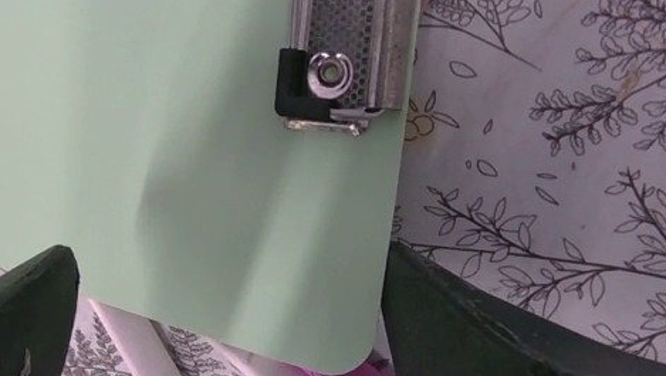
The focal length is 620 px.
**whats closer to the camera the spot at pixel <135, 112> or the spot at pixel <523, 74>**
The spot at pixel <523, 74>.

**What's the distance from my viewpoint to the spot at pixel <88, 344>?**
~20 centimetres.

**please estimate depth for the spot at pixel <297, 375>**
~17 centimetres.

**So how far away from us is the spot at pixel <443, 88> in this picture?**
~15 centimetres.

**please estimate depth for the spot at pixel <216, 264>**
~17 centimetres.

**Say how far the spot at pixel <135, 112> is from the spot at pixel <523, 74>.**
~10 centimetres.

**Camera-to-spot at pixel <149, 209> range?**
~17 centimetres.

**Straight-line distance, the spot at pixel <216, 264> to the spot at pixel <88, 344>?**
~7 centimetres.

